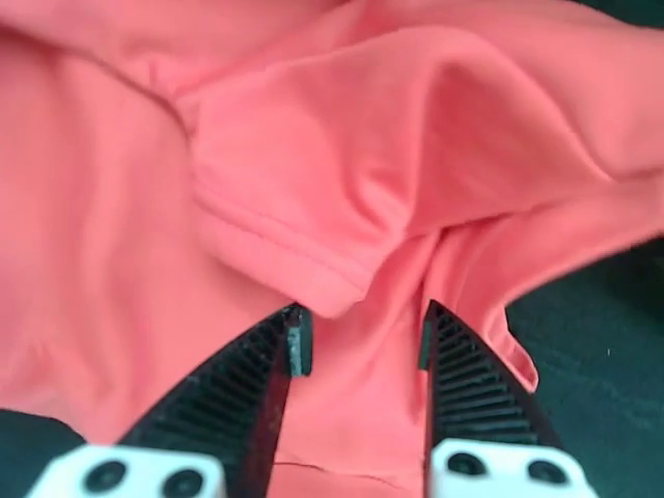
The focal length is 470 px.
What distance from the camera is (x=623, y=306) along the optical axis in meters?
0.189

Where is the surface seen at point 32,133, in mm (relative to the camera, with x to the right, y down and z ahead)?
(-97, -36, 156)

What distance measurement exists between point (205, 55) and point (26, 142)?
2.63 inches

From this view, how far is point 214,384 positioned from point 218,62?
101 millimetres

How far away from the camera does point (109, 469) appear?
7.3cm

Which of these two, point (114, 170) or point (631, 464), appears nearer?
point (114, 170)

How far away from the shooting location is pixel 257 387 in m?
0.099

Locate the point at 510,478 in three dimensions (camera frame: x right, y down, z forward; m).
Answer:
(0.028, 0.036, 0.072)

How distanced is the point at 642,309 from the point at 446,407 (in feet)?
0.468

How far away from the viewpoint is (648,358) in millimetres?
197

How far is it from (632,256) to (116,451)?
0.614 ft

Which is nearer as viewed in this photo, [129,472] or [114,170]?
[129,472]

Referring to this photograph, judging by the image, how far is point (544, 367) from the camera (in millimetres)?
199

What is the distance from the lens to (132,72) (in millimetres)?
150

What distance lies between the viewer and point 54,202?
0.160m

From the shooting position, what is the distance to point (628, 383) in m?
0.201

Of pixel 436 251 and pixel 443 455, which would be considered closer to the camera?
pixel 443 455

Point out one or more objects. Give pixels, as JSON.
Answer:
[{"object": "red shirt", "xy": [312, 156]}]
